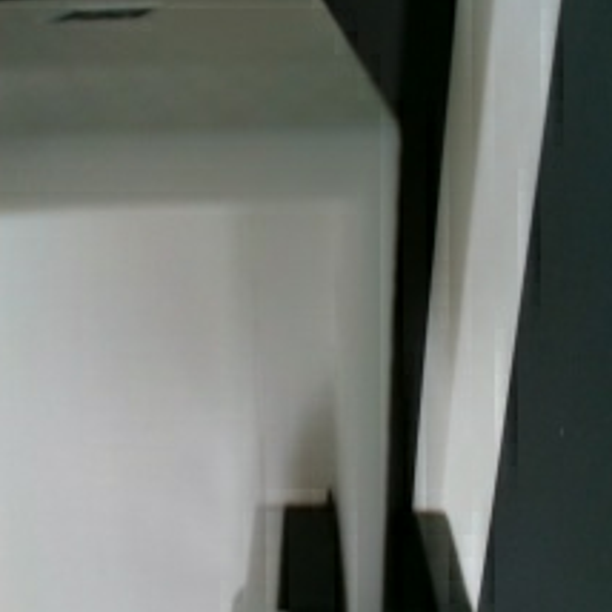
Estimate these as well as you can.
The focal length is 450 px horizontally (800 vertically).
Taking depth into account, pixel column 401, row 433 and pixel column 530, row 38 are 9.6 centimeters apart.
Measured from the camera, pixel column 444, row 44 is 16.2 centimeters away.
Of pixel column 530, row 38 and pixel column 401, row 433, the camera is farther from pixel column 401, row 433.
